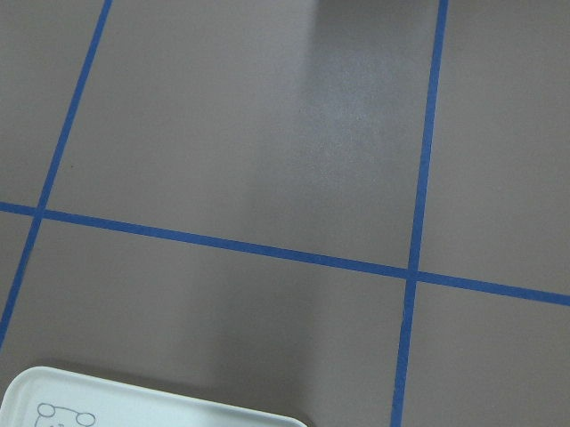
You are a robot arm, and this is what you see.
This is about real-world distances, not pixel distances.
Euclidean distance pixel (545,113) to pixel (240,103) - 34 cm
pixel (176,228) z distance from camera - 44 cm
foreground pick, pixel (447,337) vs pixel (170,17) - pixel (447,337)
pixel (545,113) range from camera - 45 cm
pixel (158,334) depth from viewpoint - 42 cm
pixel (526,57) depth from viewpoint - 46 cm
